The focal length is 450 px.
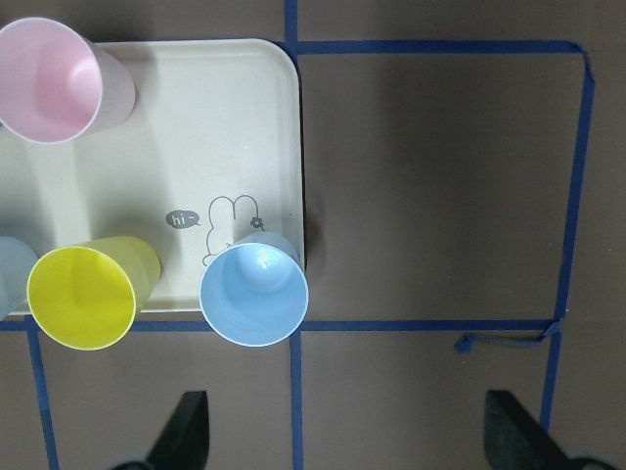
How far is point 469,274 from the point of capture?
0.403 m

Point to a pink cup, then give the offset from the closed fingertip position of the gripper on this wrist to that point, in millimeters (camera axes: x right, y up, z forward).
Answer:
(49,78), offset (-209, 174, 174)

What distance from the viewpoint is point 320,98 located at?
36.7 cm

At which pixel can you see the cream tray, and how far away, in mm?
(235,127), 370 mm

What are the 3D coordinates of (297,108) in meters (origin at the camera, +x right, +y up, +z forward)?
(-0.014, 0.103, 0.364)

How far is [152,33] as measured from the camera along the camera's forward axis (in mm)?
355

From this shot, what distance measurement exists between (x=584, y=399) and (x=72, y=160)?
0.511 meters

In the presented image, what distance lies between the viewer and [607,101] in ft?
1.205

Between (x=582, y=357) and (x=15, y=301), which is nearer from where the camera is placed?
(x=15, y=301)

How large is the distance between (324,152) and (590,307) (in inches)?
10.97

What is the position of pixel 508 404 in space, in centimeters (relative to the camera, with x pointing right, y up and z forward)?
(5.7, -4.9, 13.3)

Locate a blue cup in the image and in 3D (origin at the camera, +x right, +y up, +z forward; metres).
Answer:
(254, 294), at (-0.052, -0.049, 0.392)

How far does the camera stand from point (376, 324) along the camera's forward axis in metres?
0.413

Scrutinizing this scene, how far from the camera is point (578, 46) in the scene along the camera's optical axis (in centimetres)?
35.7

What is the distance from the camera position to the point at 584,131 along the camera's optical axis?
1.224ft

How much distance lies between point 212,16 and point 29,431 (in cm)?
41.9

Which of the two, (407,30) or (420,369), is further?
(420,369)

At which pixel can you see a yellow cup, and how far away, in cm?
(83, 294), 35.9 cm

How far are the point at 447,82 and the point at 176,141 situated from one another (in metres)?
0.225

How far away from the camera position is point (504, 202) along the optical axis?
1.270ft
